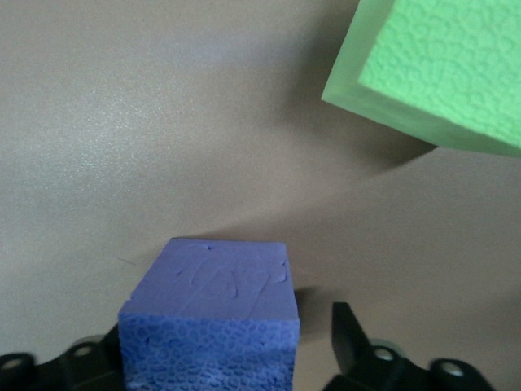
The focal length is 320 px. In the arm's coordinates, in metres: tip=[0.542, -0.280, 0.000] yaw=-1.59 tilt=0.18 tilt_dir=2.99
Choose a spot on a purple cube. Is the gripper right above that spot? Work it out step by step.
Purple cube: at (214, 318)
Spot straight below the gripper: (244, 310)
Error right in the picture ≈ -0.003 m
Error up in the picture ≈ 0.040 m, ignoring height (the point only appears below the landing spot because of the viewpoint)
Picture right, in the arm's axes = (cos(yaw), sin(yaw)) = (cos(-1.59), sin(-1.59)) = (-0.019, -1.000)
Picture up, in the arm's axes = (-sin(yaw), cos(yaw)) = (1.000, -0.019)
Move = error right × picture right + error up × picture up = -0.003 × (-0.019, -1.000) + 0.040 × (1.000, -0.019) = (0.040, 0.002) m
Target = tip + move = (0.542, -0.280) + (0.040, 0.002) = (0.582, -0.278) m
Length of the move = √(0.040² + 0.002²) = 0.040 m
Lined up (within 0.02 m)? 0.040 ≥ 0.02, so no
